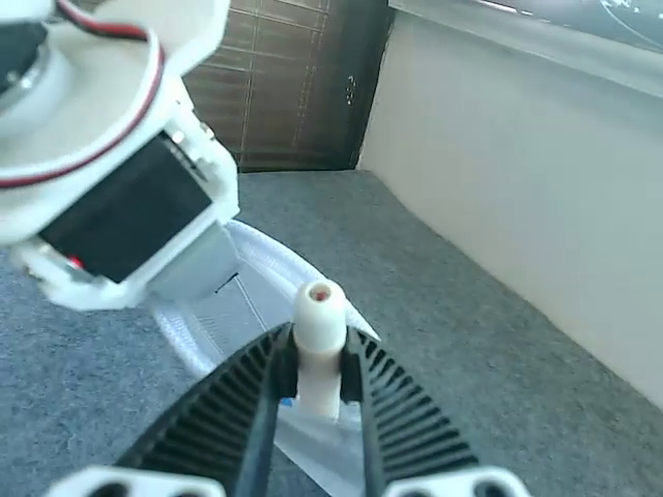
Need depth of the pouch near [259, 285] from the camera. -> roughly 16.4 cm
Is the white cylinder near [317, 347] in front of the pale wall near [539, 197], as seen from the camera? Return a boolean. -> true
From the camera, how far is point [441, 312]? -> roughly 47.5 cm
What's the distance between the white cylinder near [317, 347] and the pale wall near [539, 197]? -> roughly 44.0 cm
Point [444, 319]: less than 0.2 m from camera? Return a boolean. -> false
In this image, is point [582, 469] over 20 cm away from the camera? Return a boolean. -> true
